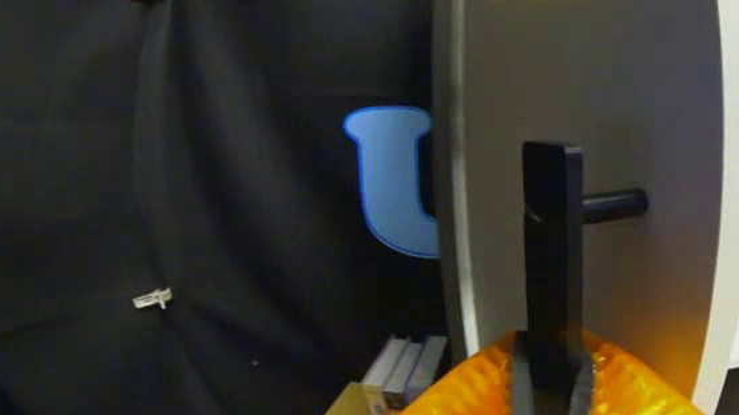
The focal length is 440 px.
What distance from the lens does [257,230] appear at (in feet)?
2.32

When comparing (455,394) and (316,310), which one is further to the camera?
(316,310)

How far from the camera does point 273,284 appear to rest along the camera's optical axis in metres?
0.72

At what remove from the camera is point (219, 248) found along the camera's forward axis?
0.75 meters

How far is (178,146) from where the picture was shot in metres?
0.73

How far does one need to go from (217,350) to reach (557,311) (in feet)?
2.88

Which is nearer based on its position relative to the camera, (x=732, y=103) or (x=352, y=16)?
(x=732, y=103)

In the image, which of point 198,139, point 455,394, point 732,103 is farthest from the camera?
point 198,139

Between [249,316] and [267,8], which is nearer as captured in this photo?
[267,8]

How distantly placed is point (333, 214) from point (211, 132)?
10.67 inches

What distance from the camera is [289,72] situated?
2.069ft

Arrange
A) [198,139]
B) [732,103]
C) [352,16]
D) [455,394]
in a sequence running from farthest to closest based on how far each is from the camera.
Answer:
[198,139] > [352,16] > [455,394] > [732,103]

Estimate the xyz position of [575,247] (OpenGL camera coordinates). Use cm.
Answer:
(4.6, -1.2, -9.0)

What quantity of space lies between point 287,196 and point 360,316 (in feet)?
0.78

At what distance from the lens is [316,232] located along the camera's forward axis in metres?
0.67

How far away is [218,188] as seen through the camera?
2.358 ft

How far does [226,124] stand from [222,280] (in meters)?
0.31

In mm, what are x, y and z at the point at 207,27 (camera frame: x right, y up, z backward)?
(-320, 328, -670)

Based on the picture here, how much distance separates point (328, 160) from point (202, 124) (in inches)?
10.25

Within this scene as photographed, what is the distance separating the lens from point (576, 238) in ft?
0.29

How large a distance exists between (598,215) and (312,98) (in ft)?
1.91

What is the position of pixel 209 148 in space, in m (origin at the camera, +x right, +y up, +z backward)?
(-0.288, 0.099, -0.709)

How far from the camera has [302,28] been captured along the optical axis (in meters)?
0.61
